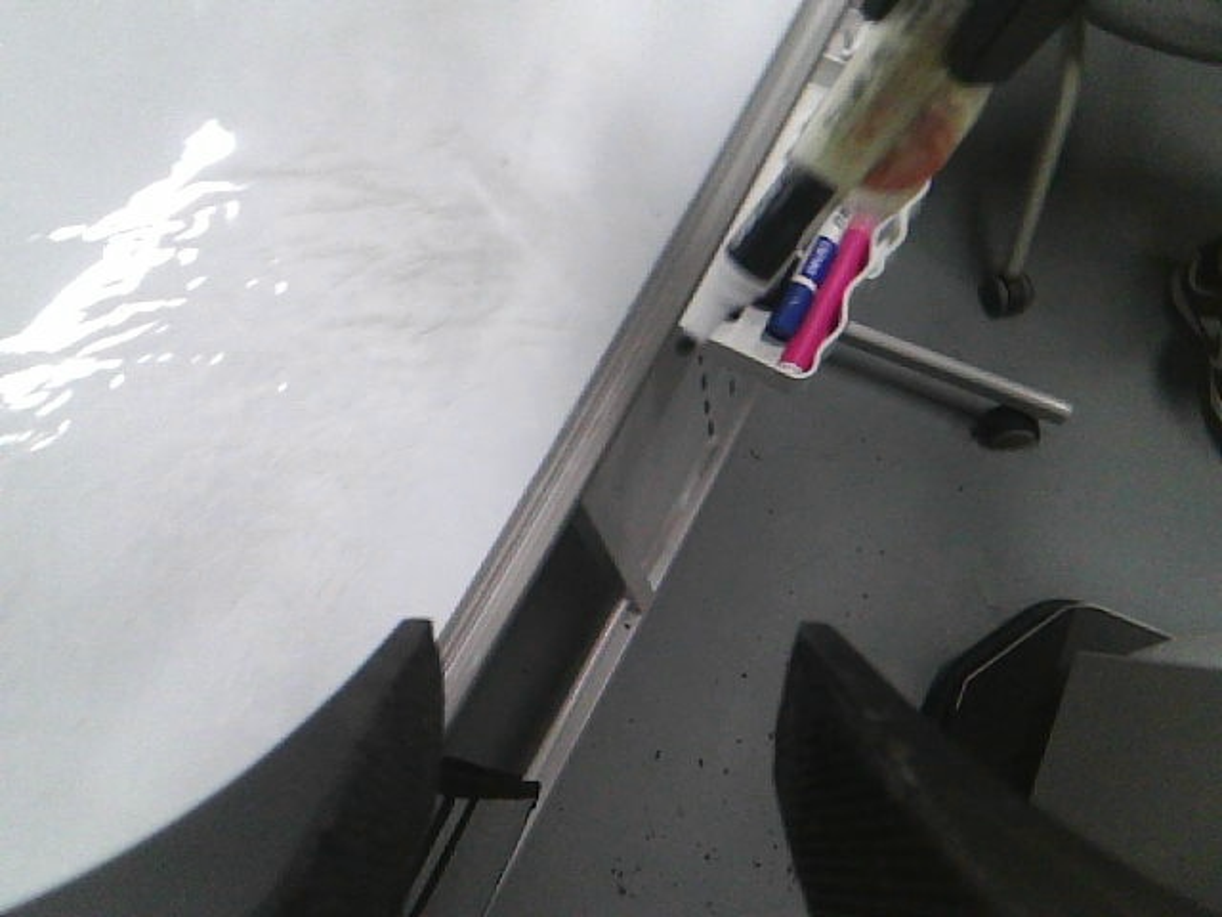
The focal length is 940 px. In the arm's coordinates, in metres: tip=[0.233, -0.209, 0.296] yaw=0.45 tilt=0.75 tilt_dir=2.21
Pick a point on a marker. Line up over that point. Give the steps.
Marker: at (854, 247)
Going straight down, the gripper lands at: (735, 790)
Gap right in the picture: about 0.082 m
Gap up in the picture: about 0.271 m
Picture right, in the arm's axes = (cos(yaw), sin(yaw)) = (cos(0.45), sin(0.45)) = (0.900, 0.435)
Picture up, in the arm's axes = (-sin(yaw), cos(yaw)) = (-0.435, 0.900)
Move = gap right * picture right + gap up * picture up = 0.082 * (0.900, 0.435) + 0.271 * (-0.435, 0.900) = (-0.044, 0.280) m
New position = tip + move = (0.233, -0.209) + (-0.044, 0.280) = (0.189, 0.071) m
Length of the move = sqrt((-0.044)^2 + 0.280^2) = 0.283 m
Lined up already (within 0.02 m)? 0.283 >= 0.02, so no
